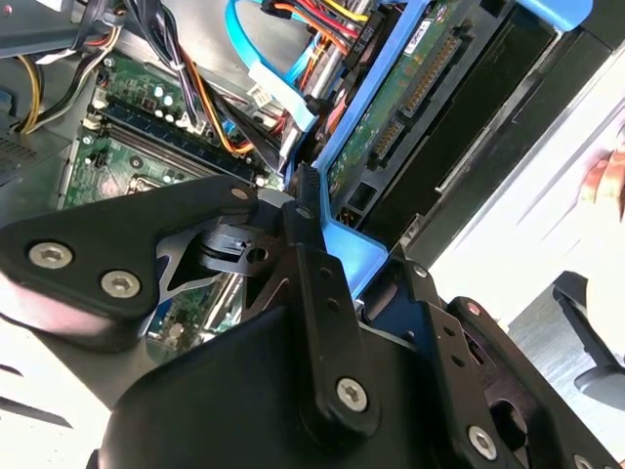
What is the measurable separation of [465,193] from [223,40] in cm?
23.5

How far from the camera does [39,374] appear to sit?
6.3 centimetres

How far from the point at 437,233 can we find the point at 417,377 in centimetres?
13.8

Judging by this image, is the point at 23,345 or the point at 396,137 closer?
the point at 23,345

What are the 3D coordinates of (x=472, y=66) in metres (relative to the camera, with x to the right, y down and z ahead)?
(0.047, -0.049, 0.113)

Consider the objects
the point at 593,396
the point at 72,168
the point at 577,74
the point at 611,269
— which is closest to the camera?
the point at 577,74

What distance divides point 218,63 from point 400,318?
291 mm

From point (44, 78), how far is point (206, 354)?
0.355 m

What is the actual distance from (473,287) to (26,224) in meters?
0.461

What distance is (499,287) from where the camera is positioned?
457mm

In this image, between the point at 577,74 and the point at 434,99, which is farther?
the point at 577,74

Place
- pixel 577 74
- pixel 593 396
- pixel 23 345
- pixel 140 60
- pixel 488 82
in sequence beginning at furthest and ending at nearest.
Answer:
pixel 593 396 > pixel 140 60 > pixel 577 74 > pixel 488 82 > pixel 23 345

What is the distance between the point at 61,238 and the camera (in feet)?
0.225

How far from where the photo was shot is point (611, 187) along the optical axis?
13.96 inches

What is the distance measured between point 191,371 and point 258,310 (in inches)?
1.55

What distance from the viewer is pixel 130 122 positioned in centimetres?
31.1

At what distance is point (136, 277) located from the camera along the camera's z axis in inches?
2.74

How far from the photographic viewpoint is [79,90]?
313 millimetres

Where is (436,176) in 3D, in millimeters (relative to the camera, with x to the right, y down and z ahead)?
(41, -18, 127)

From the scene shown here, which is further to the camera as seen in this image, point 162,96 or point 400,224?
point 162,96

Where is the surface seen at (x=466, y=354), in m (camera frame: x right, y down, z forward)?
(0.035, 0.028, 0.088)

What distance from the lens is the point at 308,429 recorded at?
0.061 metres

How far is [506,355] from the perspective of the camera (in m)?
0.101
